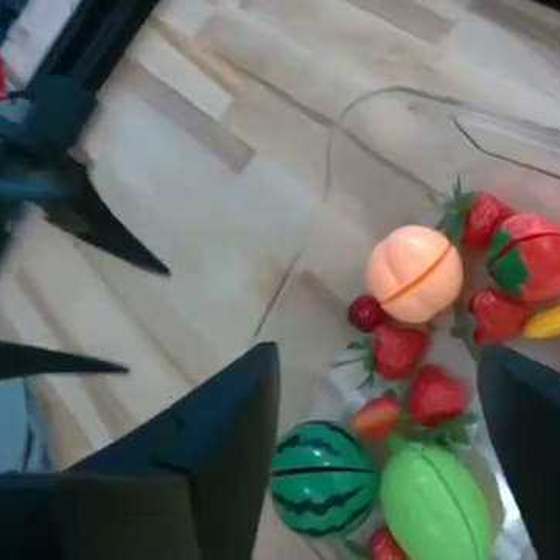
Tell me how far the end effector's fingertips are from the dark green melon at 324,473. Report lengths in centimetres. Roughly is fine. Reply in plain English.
About 17cm from the dark green melon at 324,473.

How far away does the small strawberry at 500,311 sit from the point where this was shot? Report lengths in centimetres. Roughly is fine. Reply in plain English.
Estimated at 27cm.

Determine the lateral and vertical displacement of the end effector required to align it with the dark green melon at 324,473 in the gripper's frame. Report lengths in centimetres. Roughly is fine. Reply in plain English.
The gripper should go 2cm to the left and 13cm down.

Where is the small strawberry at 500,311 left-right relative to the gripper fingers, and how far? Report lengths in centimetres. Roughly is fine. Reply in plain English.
Looks like 7cm to the right.

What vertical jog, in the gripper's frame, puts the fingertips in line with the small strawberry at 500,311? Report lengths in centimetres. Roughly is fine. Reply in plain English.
For the arm to point straight at the small strawberry at 500,311, its up/down shift in the tool frame is 5cm down.

